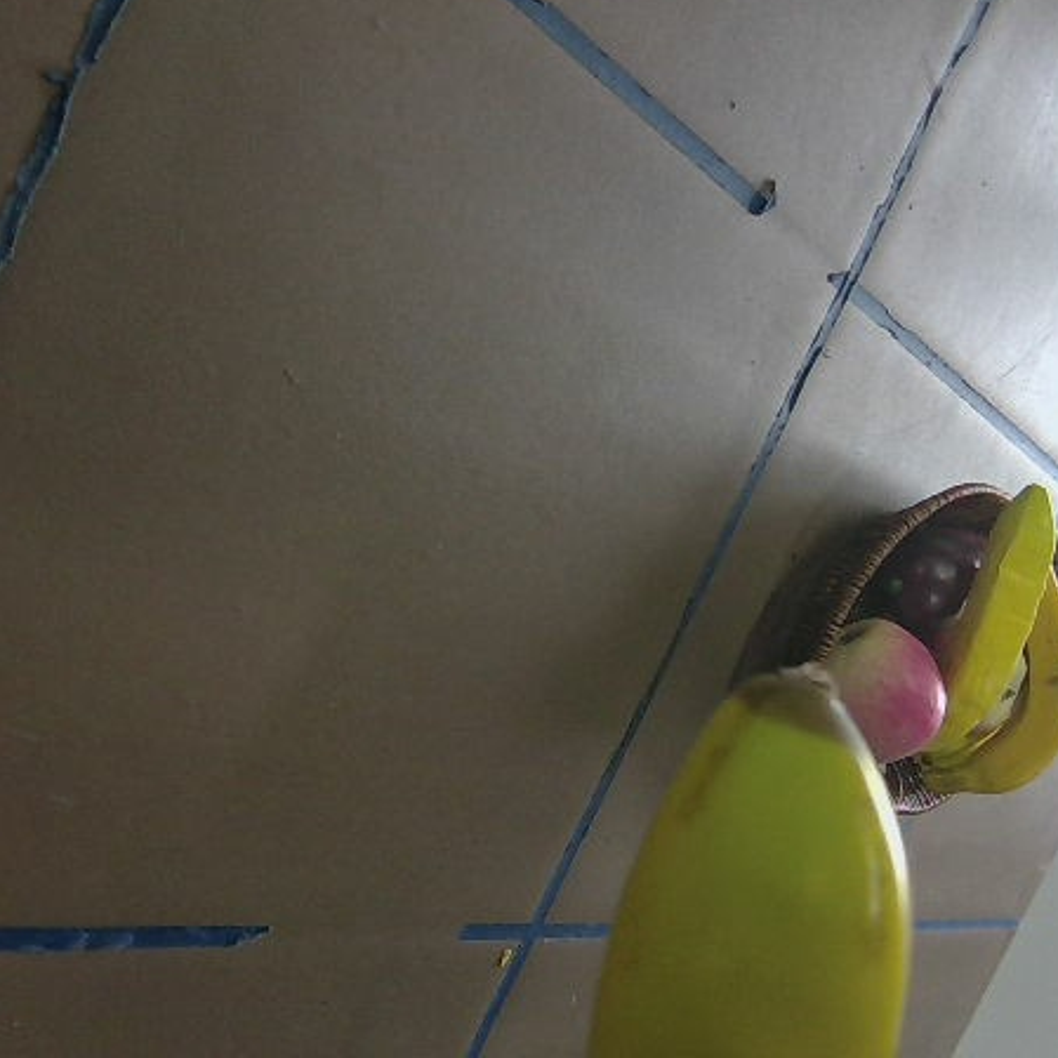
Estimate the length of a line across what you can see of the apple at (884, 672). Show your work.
Physical size ≈ 7.9 cm
Edge pixels: (856, 623), (926, 746)
Size in the image = √((926 − 856)² + (746 − 623)²) = 142 px
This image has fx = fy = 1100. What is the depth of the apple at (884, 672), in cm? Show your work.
Depth = focal length × physical size ÷ size in the image = 1100 × 7.9 ÷ 142 = 61.2 cm
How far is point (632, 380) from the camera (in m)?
0.512
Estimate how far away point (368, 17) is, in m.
0.371
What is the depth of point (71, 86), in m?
0.320
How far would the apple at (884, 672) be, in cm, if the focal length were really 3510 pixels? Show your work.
Depth = focal length × physical size ÷ size in the image = 3510 × 7.9 ÷ 142 = 195.3 cm
